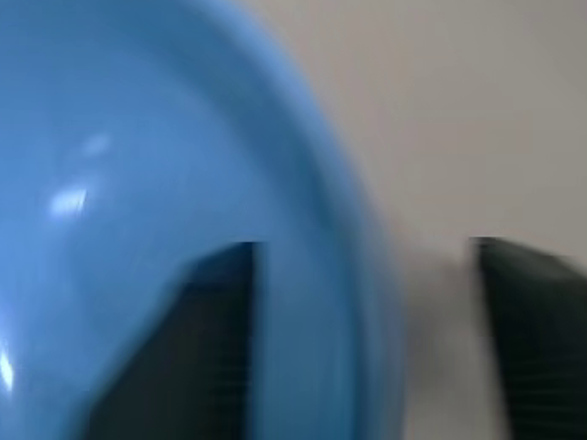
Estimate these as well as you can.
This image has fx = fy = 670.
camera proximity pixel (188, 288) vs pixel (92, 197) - pixel (188, 288)
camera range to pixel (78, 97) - 144 mm
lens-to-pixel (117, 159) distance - 149 mm
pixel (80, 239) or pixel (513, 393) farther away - pixel (80, 239)
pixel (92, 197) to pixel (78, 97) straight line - 24 mm
